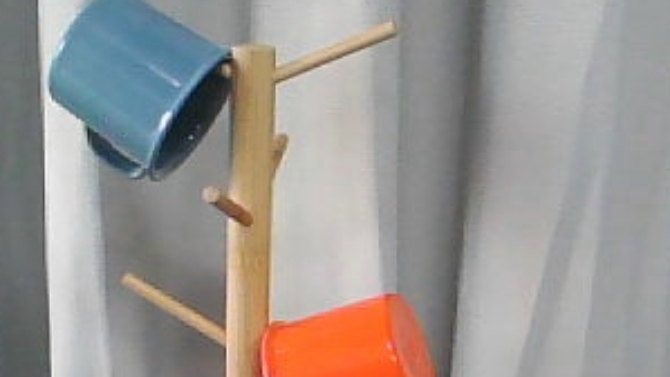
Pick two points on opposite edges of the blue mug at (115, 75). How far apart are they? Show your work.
True span ≈ 8.2 cm
Opposite edges: (61, 44), (206, 129)
Span in pixels = √((206 − 61)² + (129 − 44)²) = 168 px
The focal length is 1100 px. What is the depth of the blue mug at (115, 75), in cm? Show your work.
Depth = focal length × true span / span in pixels = 1100 × 8.2 / 168 = 53.7 cm
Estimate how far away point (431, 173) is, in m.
0.671
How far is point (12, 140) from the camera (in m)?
0.738
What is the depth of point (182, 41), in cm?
53.0
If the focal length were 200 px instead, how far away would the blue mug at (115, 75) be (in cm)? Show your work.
Depth = focal length × true span / span in pixels = 200 × 8.2 / 168 = 9.8 cm
